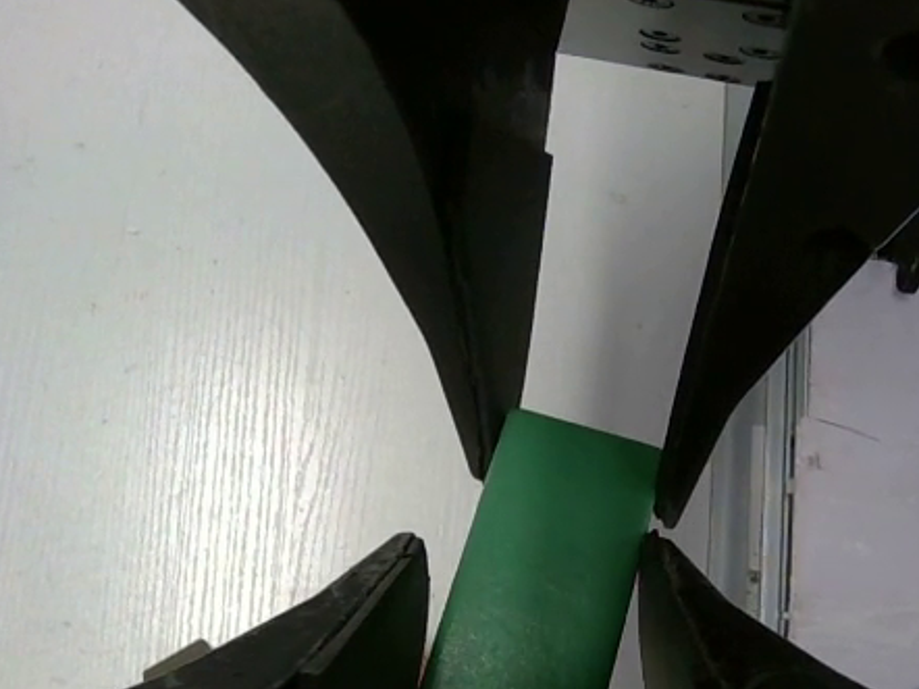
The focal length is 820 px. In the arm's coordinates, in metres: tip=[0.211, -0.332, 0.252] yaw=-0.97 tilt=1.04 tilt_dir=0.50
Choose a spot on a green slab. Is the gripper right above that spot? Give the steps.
Green slab: at (535, 602)
Going straight down, the gripper lands at: (531, 555)
Gap right in the image ≈ -0.001 m
Gap up in the image ≈ -0.007 m
Image right, in the arm's axes = (cos(yaw), sin(yaw)) = (cos(-0.97), sin(-0.97)) = (0.565, -0.825)
Image up, in the arm's axes = (-sin(yaw), cos(yaw)) = (0.825, 0.565)
Move = gap right * image right + gap up * image up = -0.001 * (0.565, -0.825) + (-0.007) * (0.825, 0.565) = (-0.006, -0.003) m
New position = tip + move = (0.211, -0.332) + (-0.006, -0.003) = (0.205, -0.335) m
Distance to move = sqrt((-0.006)^2 + (-0.003)^2) = 0.007 m
Lined up (within 0.02 m)? 0.007 < 0.02, so yes
